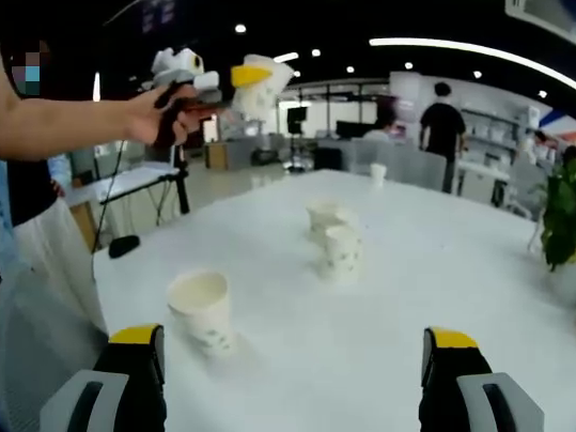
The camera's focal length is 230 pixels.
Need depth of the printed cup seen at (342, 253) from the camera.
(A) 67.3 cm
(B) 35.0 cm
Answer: (B)
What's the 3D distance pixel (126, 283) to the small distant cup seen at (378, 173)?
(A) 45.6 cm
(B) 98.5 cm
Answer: (B)
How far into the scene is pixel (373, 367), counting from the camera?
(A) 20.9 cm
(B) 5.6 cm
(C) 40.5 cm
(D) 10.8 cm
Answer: (A)
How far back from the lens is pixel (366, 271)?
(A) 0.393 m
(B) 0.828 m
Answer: (A)
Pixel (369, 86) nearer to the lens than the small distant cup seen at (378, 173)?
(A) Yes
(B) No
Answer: (B)
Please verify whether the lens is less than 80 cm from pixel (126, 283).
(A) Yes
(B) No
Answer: (A)
